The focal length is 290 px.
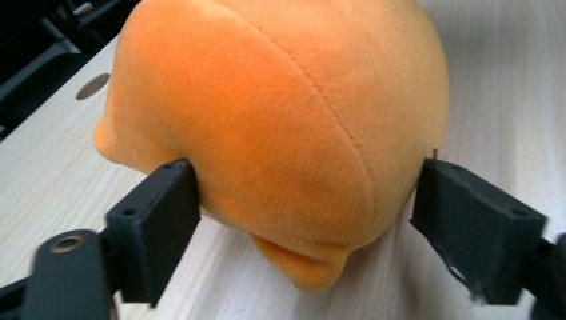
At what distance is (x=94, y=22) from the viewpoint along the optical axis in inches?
61.18

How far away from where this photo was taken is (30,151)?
0.309 m

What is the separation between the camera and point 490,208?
65mm

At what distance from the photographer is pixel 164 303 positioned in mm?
144

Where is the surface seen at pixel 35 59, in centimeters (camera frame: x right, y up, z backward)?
(-110.6, 45.1, -128.4)

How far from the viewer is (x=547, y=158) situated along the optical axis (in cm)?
12.2

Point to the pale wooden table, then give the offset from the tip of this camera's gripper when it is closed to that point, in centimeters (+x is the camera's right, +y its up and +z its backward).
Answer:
(506, 86), offset (10.7, 4.6, -3.7)

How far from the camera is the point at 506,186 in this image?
0.397ft

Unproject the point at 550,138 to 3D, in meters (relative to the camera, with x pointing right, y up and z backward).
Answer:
(0.118, 0.010, -0.126)

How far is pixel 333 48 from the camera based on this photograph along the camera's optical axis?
0.065 meters

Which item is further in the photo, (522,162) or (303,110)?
(522,162)

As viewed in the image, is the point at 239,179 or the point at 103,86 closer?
the point at 239,179

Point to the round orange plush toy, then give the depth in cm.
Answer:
(274,126), 6.9 cm

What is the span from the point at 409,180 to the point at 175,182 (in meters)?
0.065

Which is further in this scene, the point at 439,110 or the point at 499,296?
the point at 439,110

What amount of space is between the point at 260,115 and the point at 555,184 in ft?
0.409

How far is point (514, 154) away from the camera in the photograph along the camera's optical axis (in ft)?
0.420

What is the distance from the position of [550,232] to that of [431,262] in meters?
0.039

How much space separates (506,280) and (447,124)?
0.102 metres
